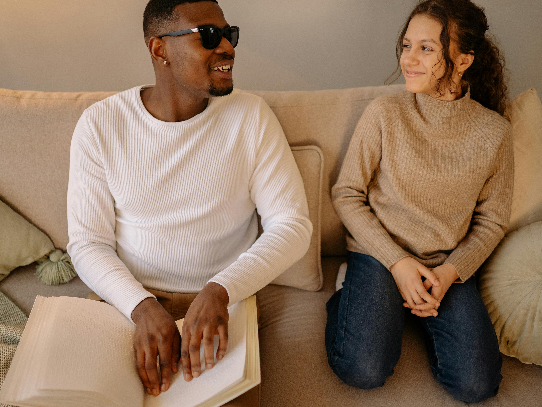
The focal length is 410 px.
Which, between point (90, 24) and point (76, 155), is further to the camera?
point (90, 24)

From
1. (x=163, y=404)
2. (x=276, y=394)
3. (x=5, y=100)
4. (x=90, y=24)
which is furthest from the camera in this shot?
(x=90, y=24)

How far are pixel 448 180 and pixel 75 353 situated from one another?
1057mm

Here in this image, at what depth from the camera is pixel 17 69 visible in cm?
185

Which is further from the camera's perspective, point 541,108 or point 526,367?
point 541,108

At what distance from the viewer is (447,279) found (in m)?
1.18

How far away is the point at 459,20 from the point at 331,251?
32.8 inches

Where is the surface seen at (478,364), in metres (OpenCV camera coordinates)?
(0.53, 0.41, 1.05)

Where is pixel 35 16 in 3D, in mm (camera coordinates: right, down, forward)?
(-995, -788, 1747)

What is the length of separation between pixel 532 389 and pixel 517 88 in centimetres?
154

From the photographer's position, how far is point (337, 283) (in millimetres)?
1370

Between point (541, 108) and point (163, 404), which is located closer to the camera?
point (163, 404)

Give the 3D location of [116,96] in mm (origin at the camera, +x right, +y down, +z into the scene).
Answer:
(-452, -311, 1209)

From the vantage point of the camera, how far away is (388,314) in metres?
1.16

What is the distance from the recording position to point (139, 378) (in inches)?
35.4

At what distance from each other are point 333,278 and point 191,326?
25.7 inches

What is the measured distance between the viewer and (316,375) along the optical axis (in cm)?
112

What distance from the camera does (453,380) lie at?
105 centimetres

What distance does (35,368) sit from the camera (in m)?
0.78

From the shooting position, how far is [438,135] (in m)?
1.22

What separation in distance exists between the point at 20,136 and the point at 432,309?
4.42 feet

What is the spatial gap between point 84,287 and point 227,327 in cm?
67

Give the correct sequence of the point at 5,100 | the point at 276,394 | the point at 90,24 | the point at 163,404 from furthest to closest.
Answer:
1. the point at 90,24
2. the point at 5,100
3. the point at 276,394
4. the point at 163,404
